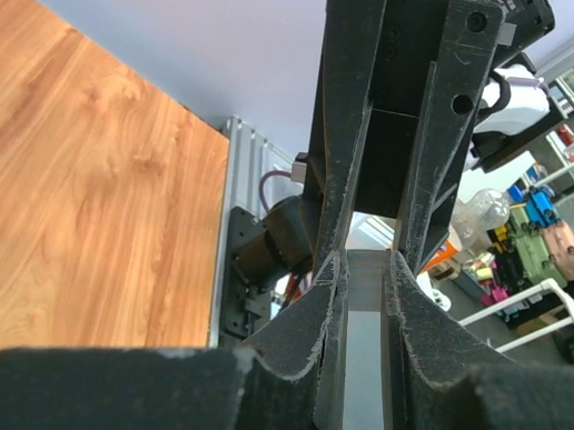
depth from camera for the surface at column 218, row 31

Roughly 73.8cm

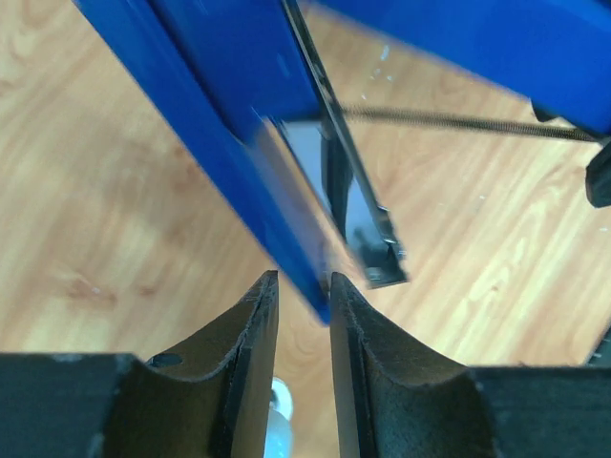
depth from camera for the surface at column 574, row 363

Roughly 25.8cm

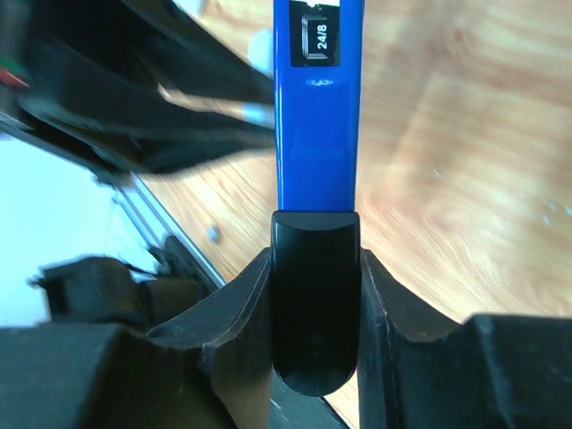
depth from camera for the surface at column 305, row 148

Roughly 11.4cm

